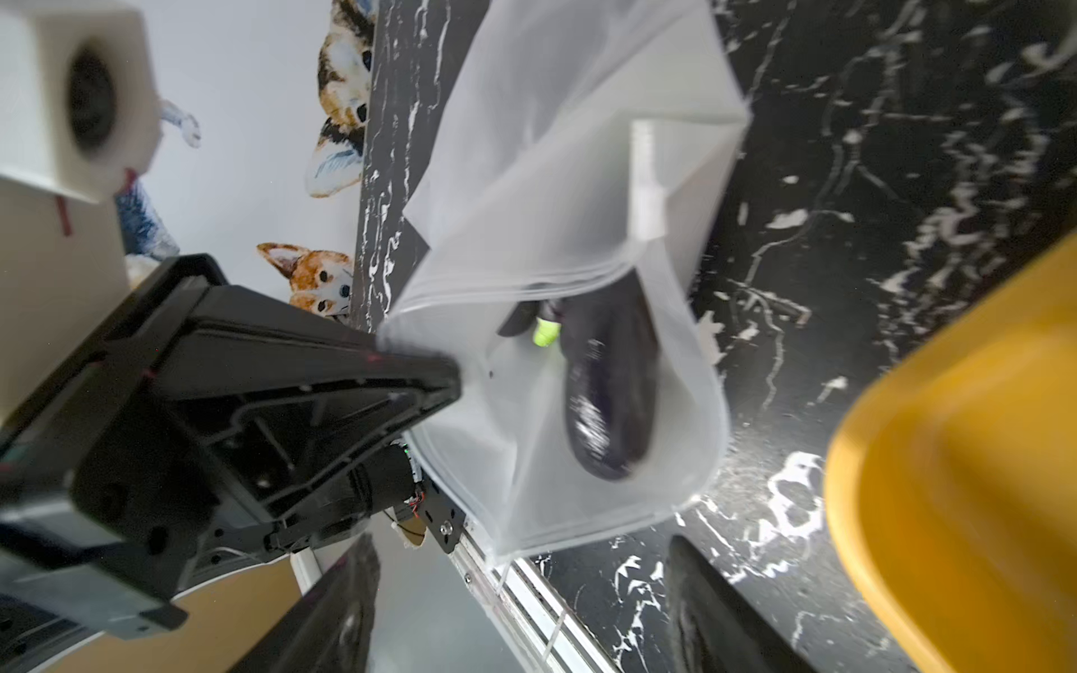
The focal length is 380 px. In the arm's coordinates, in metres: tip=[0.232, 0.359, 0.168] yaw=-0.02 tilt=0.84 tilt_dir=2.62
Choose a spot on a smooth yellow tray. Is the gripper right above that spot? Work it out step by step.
Smooth yellow tray: at (951, 464)
Where the gripper would land: (724, 420)
Gap right in the image: about 0.083 m
Gap up in the image: about 0.003 m
Image right, in the arm's axes = (cos(yaw), sin(yaw)) = (cos(-0.02), sin(-0.02)) = (1.000, -0.020)
Image up, in the arm's axes = (-sin(yaw), cos(yaw)) = (0.020, 1.000)
Move = gap right * image right + gap up * image up = 0.083 * (1.000, -0.020) + 0.003 * (0.020, 1.000) = (0.083, 0.001) m
Goal = tip + move = (0.232, 0.359) + (0.083, 0.001) = (0.315, 0.360) m
Distance to move = sqrt(0.083^2 + 0.001^2) = 0.083 m
Lined up (within 0.02 m)? 0.083 >= 0.02, so no
